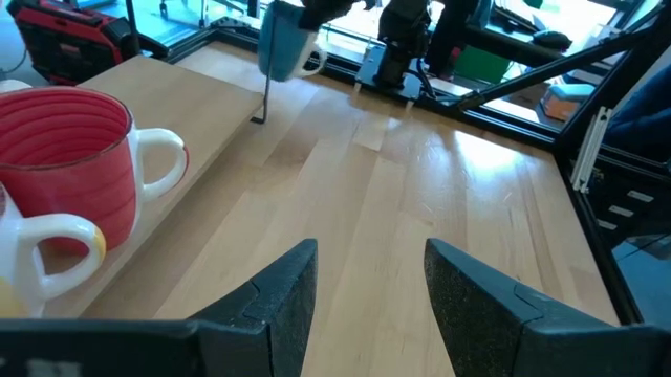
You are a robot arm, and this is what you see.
Input: If the red mug at <73, 142> is struck on the side facing away from the blue mug at <295, 43>, which way does it get knocked from the camera's view, right or left?
Output: right
Input: The red mug at <73, 142> would end up on which side, right or left, if the picture were turned through 180°?
Output: right
